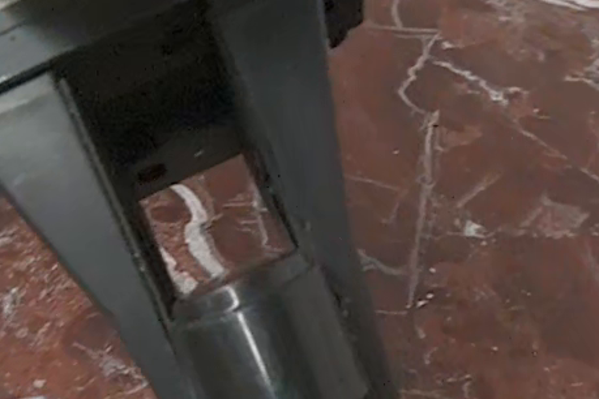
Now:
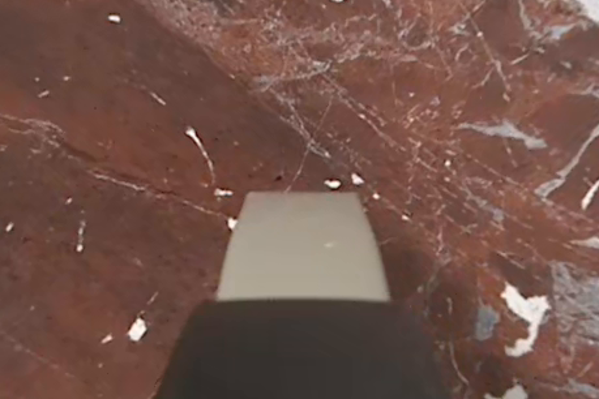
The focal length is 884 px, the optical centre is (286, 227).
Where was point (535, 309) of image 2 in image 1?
out of view
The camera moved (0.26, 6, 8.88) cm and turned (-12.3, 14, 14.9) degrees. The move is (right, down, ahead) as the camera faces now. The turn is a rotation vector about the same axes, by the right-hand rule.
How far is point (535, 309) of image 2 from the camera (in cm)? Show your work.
Same point in image 1: out of view, so can't triangulate
Estimated depth ≈ 19.9 cm
